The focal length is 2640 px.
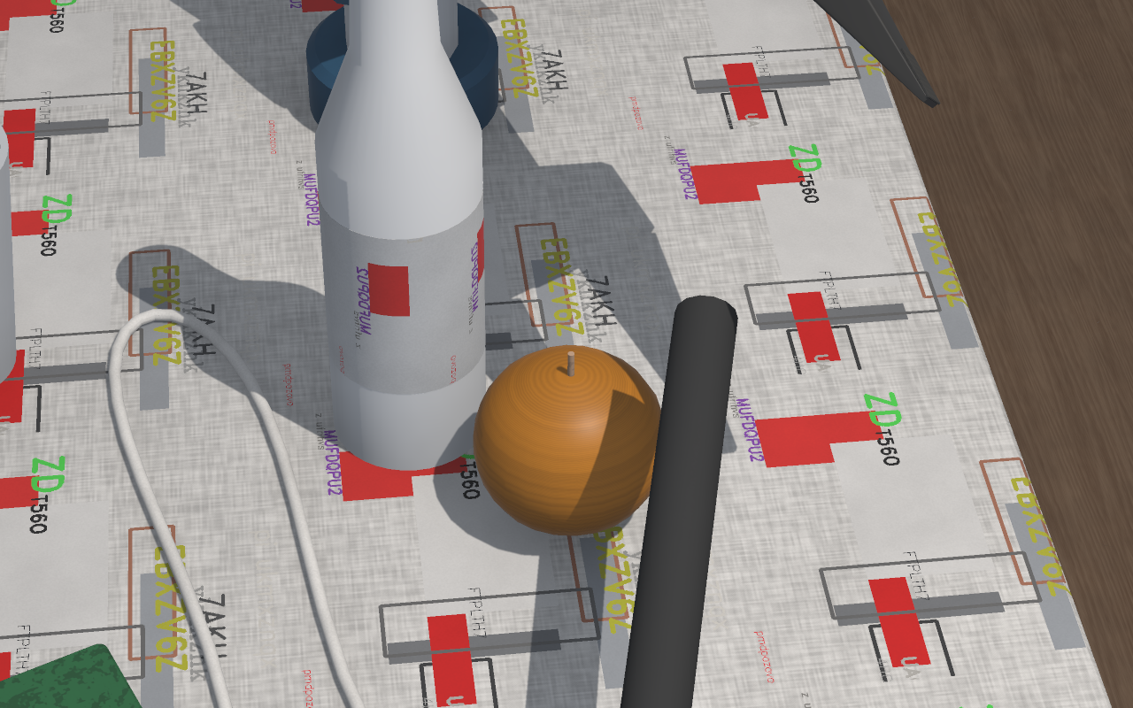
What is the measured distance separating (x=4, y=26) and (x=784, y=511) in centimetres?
46.7

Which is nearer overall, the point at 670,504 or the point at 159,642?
the point at 670,504

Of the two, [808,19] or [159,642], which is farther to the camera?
[808,19]

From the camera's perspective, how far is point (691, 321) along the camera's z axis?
35.28 inches

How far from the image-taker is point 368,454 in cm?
101.6

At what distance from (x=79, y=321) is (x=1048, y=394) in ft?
4.343

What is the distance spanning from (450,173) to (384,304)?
61mm

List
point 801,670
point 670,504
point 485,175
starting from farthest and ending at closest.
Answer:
point 485,175 > point 801,670 > point 670,504

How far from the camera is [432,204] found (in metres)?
0.932

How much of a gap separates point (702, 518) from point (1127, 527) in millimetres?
1352

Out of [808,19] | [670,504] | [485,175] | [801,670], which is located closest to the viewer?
[670,504]

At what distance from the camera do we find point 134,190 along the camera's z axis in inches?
44.99

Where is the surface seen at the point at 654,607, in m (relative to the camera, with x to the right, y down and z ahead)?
(0.028, 0.079, 0.827)

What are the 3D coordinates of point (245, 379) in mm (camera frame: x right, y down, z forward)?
(-127, 10, 1047)

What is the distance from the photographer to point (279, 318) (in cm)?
108.2

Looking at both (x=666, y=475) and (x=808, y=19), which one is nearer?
(x=666, y=475)

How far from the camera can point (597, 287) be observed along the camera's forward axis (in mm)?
1098

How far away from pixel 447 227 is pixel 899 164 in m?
0.292

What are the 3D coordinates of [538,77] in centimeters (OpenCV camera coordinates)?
(-1.3, -12.6, 120.7)

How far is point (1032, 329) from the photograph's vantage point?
231.4cm

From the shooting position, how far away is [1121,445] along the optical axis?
220.6 cm

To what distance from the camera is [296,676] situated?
3.078ft

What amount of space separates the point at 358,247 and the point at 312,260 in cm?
16.6
